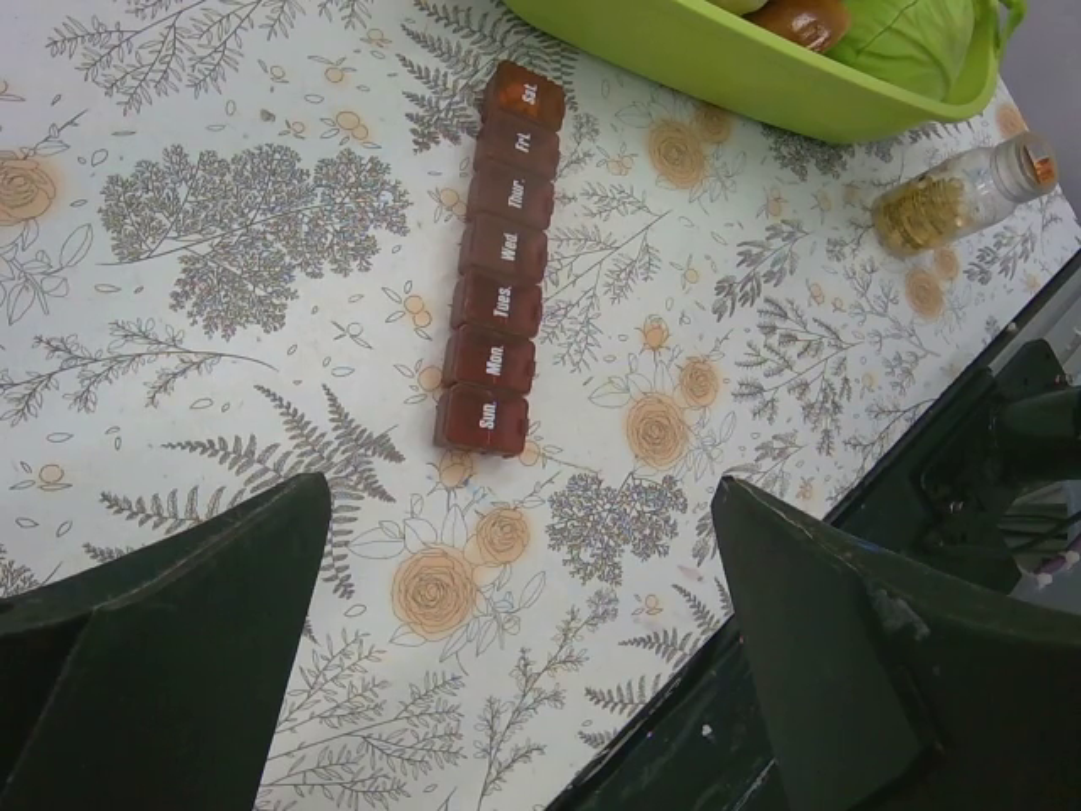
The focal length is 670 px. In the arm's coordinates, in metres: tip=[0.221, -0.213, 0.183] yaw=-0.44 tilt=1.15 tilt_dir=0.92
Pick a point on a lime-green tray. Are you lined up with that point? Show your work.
Lime-green tray: at (693, 46)
Spot straight below the gripper: (370, 526)
Gap right in the image: about 0.141 m
Gap up in the image: about 0.250 m
Image right, in the arm's axes = (cos(yaw), sin(yaw)) = (cos(-0.44), sin(-0.44)) = (0.905, -0.426)
Image up, in the arm's axes = (-sin(yaw), cos(yaw)) = (0.426, 0.905)
Move = gap right * image right + gap up * image up = 0.141 * (0.905, -0.426) + 0.250 * (0.426, 0.905) = (0.234, 0.166) m
Target = tip + move = (0.221, -0.213) + (0.234, 0.166) = (0.455, -0.047) m
Length of the move = sqrt(0.234^2 + 0.166^2) = 0.287 m
Lined up (within 0.02 m)? 0.287 >= 0.02, so no
